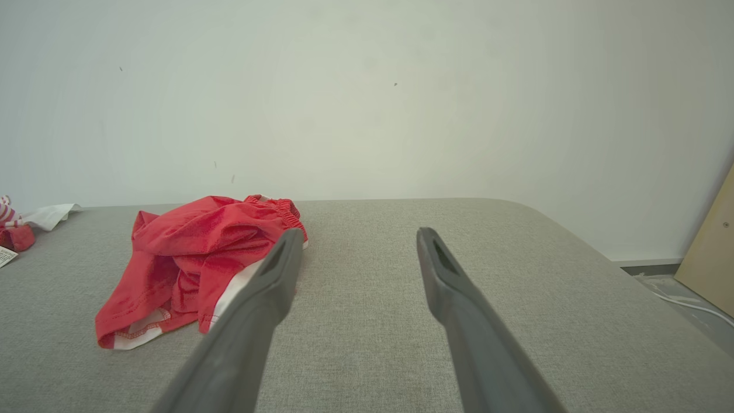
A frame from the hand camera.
1. In three-dimensional space, how far apart are the garment at [200, 254] and pixel [142, 294]? Use a full sentence.
In the real scene, the garment at [200, 254] and pixel [142, 294] are separated by 6cm, point to point.
2. The garment at [200, 254] vs pixel [54, 221]: is the first one farther from the camera? Answer yes or no.
no
3. how far apart pixel [602, 44] and pixel [54, 221]
Tell me briefly.
The distance of pixel [602, 44] from pixel [54, 221] is about 101cm.
4. how far is it pixel [645, 266] to pixel [641, 139]
Tell me briefly.
As the crow flies, pixel [645, 266] to pixel [641, 139] is 34cm.
5. For this image, determine the depth of pixel [645, 266]. Tell me briefly.
In this image, the depth of pixel [645, 266] is roughly 72cm.
6. the depth at pixel [641, 139]? Tell me briefly.
The distance from the camera to pixel [641, 139] is 63cm.
7. Checking: how far is pixel [142, 294] from my camera right now? Tell me briefly.
Looking through the camera, pixel [142, 294] is about 24cm away.
